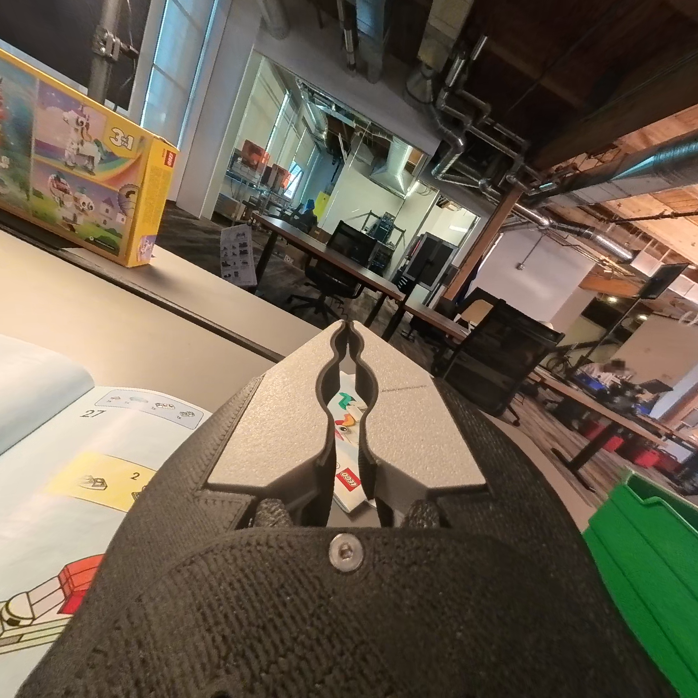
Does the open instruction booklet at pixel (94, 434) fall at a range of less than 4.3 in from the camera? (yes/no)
No.
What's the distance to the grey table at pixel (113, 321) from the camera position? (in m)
Around 0.244 m.
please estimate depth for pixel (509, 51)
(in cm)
Around 289.6 cm.
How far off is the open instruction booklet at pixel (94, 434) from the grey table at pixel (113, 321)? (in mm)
Around 137 mm.
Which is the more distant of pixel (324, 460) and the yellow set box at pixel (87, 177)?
The yellow set box at pixel (87, 177).
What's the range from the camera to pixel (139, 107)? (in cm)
Around 340.4 cm.
